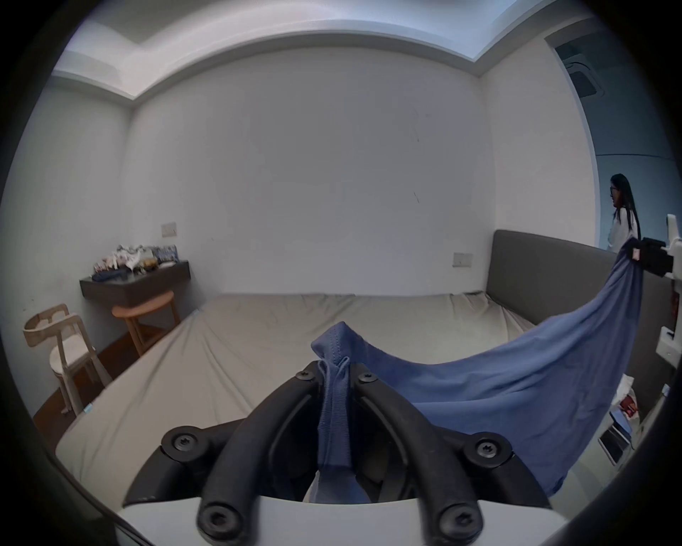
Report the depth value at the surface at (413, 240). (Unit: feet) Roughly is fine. 4 ft
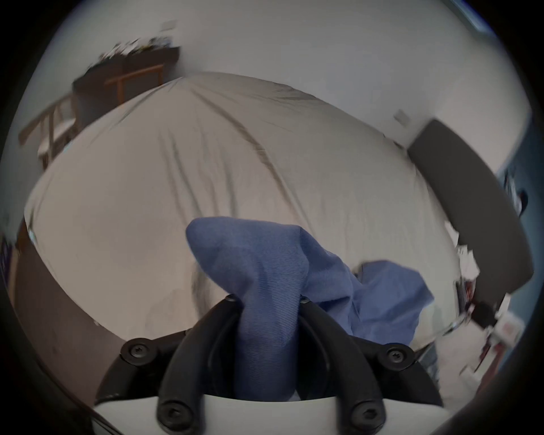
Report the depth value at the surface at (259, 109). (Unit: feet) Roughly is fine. 2 ft
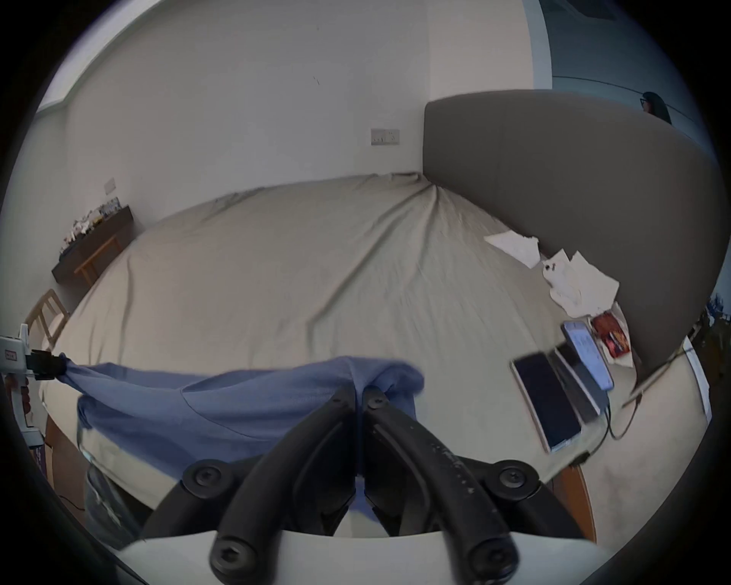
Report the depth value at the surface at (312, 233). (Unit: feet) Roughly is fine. 2 ft
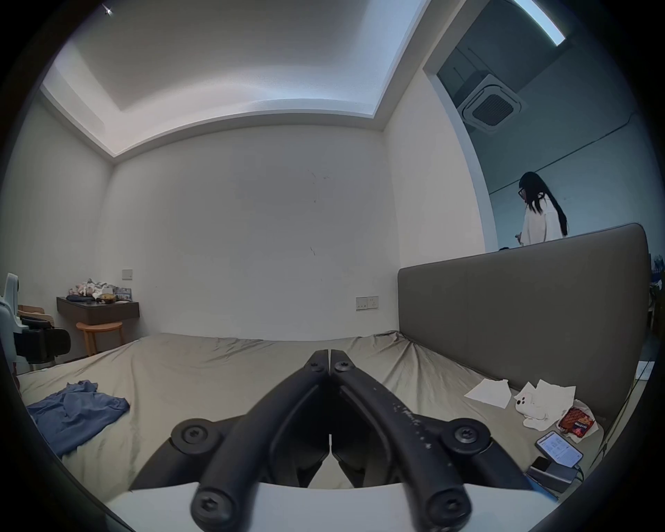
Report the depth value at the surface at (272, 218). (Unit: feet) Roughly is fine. 5 ft
